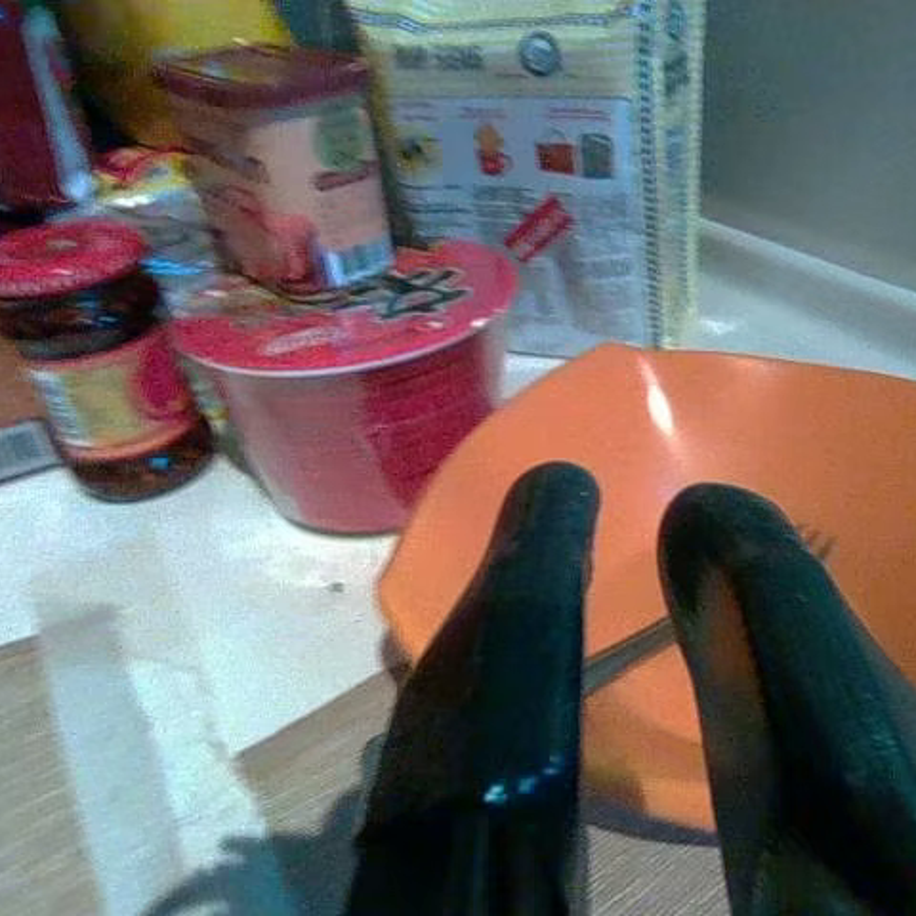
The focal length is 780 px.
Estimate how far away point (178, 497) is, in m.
0.334
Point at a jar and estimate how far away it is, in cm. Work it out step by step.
Pixel: (79, 306)
Endpoints: (42, 226), (169, 489)
Apparent size = sqrt((169 - 42)^2 + (489 - 226)^2) = 292 px
True size: about 11.4 cm
Distance from the camera = focal length * true size / apparent size = 780 * 11.4 / 292 = 30.5 cm
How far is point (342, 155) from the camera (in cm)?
27.2
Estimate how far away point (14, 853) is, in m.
0.206
